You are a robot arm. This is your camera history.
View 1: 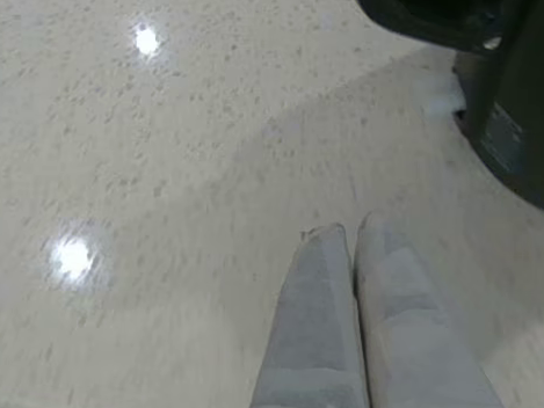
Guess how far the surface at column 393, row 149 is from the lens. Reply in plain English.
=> That's 35.5 centimetres.
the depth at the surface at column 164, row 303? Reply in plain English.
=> 32.8 centimetres or so.
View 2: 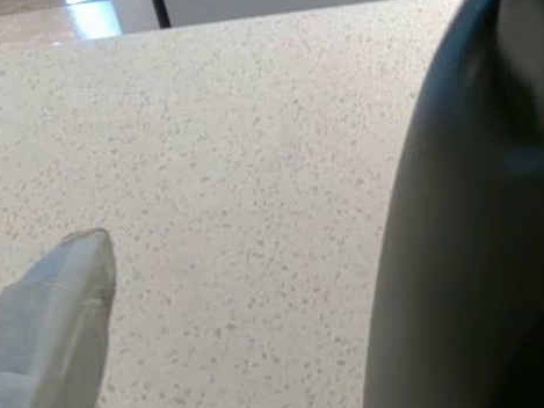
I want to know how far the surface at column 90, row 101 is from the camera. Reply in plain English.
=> About 50.7 centimetres.
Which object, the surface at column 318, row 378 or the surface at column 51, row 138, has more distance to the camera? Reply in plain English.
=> The surface at column 51, row 138 is farther.
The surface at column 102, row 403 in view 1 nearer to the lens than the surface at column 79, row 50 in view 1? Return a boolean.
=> True
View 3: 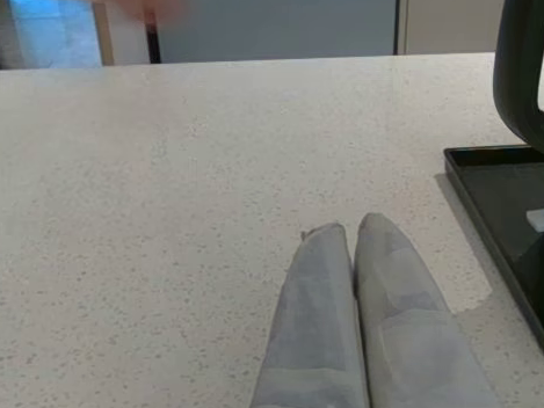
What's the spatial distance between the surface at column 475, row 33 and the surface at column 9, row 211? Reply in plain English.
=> Somewhere around 187.3 centimetres.
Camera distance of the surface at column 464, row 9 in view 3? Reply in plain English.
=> Around 218.7 centimetres.
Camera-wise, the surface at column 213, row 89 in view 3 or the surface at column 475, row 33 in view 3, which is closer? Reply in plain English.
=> Going with the surface at column 213, row 89 in view 3.
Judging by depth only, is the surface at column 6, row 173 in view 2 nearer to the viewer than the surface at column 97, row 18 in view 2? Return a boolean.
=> True
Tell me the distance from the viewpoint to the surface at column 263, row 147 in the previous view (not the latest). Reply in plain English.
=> The surface at column 263, row 147 in the previous view (not the latest) sits about 44.2 centimetres away.
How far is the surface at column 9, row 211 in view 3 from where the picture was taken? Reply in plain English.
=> Looks like 58.2 centimetres.
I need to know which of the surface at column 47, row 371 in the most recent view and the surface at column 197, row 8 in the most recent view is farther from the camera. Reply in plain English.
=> The surface at column 197, row 8 in the most recent view.
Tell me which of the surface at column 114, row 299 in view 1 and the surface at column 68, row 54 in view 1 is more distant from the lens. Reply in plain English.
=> The surface at column 68, row 54 in view 1 sits farther back.
